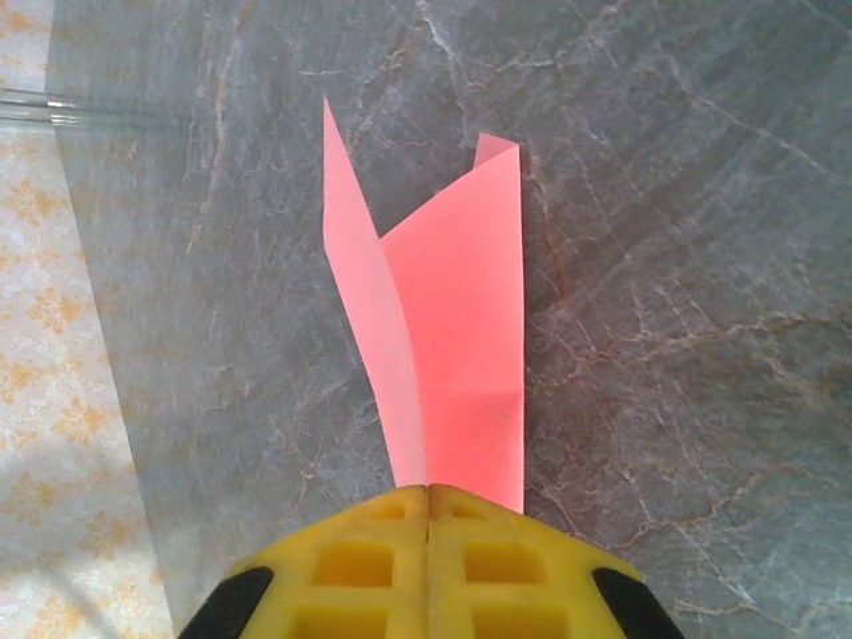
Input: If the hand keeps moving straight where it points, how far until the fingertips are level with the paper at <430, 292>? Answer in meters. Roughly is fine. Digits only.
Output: 0.08
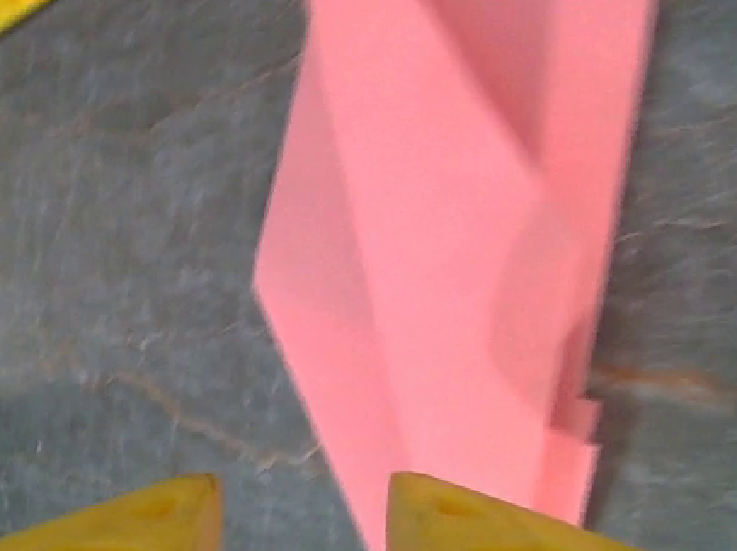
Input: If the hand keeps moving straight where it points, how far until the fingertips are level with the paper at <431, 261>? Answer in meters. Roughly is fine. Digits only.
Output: 0.08
